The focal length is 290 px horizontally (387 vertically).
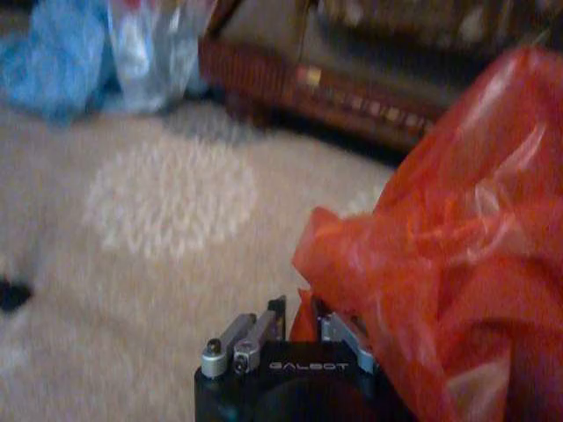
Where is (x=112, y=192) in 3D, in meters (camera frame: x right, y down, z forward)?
(-0.331, -0.031, 0.544)

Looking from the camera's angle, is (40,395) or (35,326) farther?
(35,326)

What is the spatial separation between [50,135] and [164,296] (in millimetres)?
479

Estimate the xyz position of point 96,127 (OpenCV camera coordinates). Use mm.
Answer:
(-461, -160, 693)

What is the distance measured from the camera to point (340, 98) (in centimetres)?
64.5

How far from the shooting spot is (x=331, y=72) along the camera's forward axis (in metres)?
0.639

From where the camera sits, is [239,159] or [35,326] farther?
[239,159]

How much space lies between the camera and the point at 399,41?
0.573 m

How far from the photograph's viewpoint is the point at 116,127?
705 mm

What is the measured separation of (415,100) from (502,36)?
0.565ft

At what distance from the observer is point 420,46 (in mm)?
562

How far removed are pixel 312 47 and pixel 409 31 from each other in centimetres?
21.6

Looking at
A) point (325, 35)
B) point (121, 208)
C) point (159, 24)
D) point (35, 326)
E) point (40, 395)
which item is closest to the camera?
point (40, 395)

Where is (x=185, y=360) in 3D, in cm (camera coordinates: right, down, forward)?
(-12.6, 13.7, 35.8)

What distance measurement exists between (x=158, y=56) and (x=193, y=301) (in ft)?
1.764

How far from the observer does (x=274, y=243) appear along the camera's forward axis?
0.514m

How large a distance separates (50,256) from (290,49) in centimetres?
54.2

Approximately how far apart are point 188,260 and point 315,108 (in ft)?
1.294

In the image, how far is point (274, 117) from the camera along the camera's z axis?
0.802m

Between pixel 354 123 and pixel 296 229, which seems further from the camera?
pixel 354 123

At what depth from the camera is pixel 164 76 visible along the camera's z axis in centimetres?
74.2

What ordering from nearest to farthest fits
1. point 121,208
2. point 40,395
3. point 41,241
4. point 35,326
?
point 40,395 < point 35,326 < point 41,241 < point 121,208

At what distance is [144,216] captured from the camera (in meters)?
0.515
